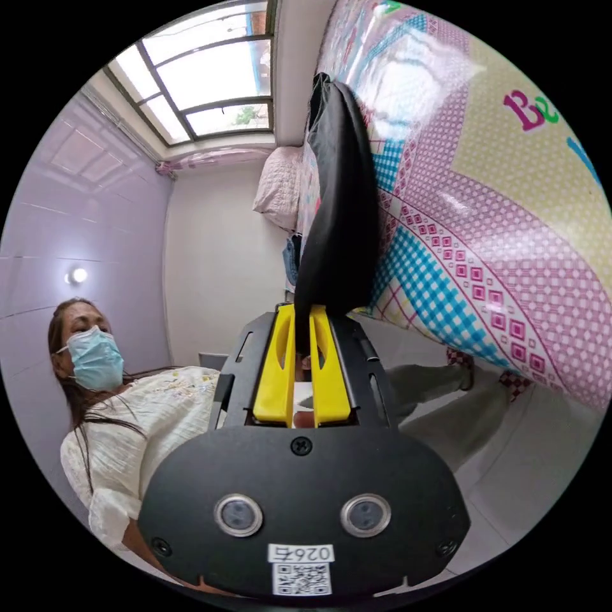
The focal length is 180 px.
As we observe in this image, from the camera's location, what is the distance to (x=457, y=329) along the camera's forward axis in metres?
0.104

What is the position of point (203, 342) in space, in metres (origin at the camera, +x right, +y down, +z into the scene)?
(-1.652, 0.489, 2.529)

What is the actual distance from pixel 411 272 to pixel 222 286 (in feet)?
8.559

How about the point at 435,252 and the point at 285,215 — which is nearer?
the point at 435,252

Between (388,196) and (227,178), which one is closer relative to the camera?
(388,196)

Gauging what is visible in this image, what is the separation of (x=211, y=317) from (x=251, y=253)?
3.663ft

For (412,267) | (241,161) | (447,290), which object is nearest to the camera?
(447,290)

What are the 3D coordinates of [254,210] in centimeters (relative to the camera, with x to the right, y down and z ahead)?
(-67.3, -125.3, 200.8)

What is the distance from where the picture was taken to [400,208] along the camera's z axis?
164 millimetres

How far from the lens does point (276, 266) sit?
2404 mm

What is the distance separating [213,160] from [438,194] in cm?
293.8

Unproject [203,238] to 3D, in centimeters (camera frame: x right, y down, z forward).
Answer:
(-151.8, -103.6, 222.8)

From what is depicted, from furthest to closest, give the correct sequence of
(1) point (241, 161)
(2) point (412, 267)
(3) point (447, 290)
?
(1) point (241, 161) → (2) point (412, 267) → (3) point (447, 290)

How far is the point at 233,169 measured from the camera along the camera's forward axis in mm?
2040

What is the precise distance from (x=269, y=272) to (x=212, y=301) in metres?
0.954

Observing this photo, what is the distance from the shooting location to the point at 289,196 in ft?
6.142

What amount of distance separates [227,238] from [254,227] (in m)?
0.405

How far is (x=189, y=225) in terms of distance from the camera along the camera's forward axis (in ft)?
7.116

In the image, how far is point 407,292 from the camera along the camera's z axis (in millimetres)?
159

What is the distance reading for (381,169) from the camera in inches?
6.71

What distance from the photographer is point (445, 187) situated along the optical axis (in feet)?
0.318

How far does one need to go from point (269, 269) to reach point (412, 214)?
7.832 feet

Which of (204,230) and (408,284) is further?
(204,230)
